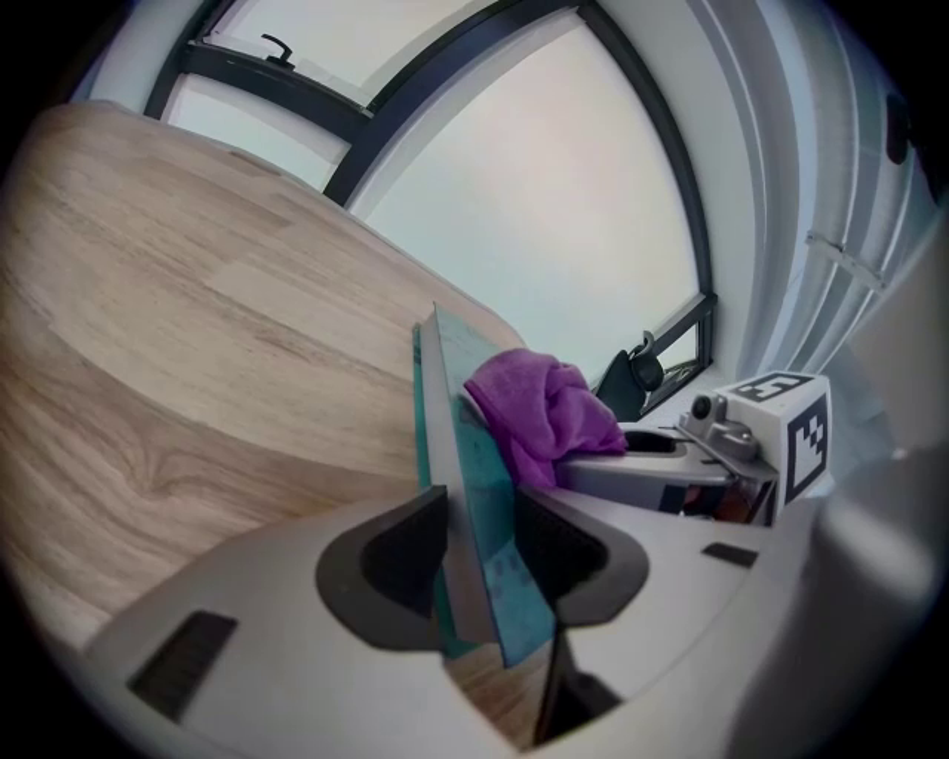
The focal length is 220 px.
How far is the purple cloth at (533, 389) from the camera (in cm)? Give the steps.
Actual size ≈ 6.3 cm
Edge pixels: (513, 350), (566, 452)
Size in pixels = √((566 − 513)² + (452 − 350)²) = 115 px
Distance from the camera = focal length × actual size ÷ size in pixels = 220 × 6.3 ÷ 115 = 12.1 cm
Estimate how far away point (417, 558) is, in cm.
7.6
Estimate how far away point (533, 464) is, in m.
0.11
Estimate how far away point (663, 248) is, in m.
0.79
